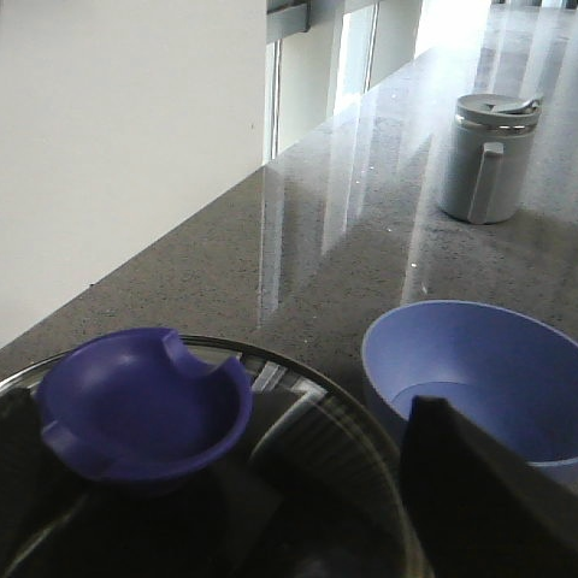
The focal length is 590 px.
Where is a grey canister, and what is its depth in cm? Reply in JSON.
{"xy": [495, 125], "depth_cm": 60.7}
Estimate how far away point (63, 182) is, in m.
0.47
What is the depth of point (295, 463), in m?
0.20
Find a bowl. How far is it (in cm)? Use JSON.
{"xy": [139, 414], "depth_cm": 17.2}
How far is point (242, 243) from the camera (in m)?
0.62
